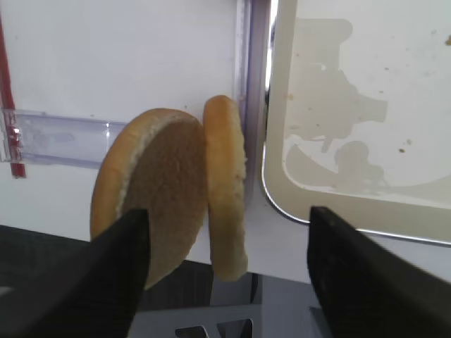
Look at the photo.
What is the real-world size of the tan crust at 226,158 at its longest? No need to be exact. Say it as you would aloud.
Eight centimetres.

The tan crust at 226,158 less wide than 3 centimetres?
Yes.

